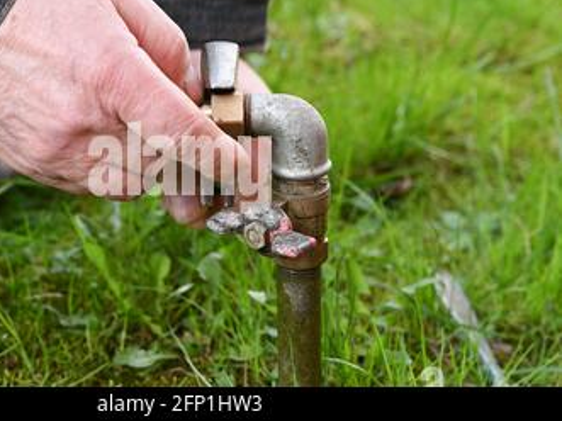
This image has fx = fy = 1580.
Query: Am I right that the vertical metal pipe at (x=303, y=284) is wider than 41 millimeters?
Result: No
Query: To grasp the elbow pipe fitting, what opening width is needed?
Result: Looks like 40 millimeters.
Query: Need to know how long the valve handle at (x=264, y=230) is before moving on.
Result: That's around 73 millimeters.
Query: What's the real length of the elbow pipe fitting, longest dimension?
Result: Around 72 millimeters, longest side.
